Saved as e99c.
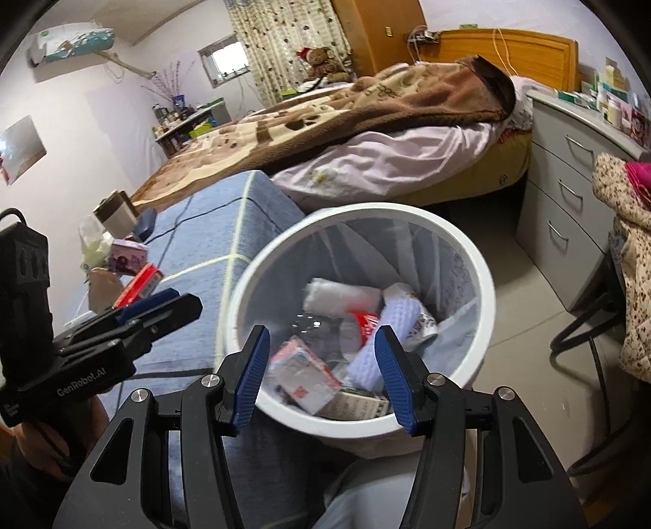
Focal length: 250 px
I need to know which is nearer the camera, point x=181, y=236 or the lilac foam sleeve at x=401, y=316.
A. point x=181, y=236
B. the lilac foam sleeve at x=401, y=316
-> B
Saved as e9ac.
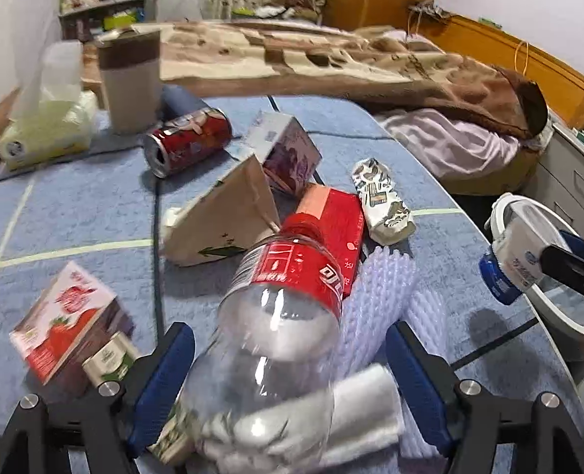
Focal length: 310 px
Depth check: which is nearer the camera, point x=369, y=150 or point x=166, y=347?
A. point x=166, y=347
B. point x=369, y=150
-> A
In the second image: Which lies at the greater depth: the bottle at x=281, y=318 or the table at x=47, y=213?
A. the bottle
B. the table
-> B
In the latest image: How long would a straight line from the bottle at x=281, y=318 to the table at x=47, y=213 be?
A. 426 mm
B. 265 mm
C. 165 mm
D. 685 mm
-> B
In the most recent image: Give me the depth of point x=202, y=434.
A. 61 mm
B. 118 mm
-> B
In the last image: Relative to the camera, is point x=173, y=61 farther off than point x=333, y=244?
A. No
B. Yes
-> B
